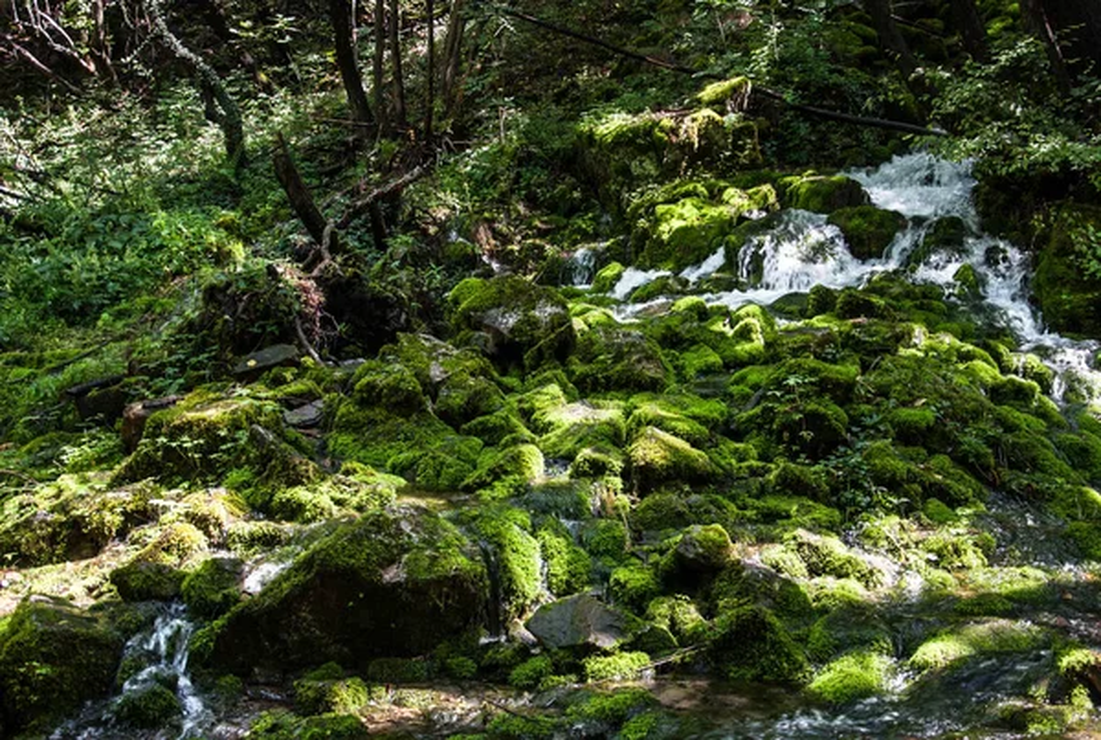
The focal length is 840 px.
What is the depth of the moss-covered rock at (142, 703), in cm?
457.4
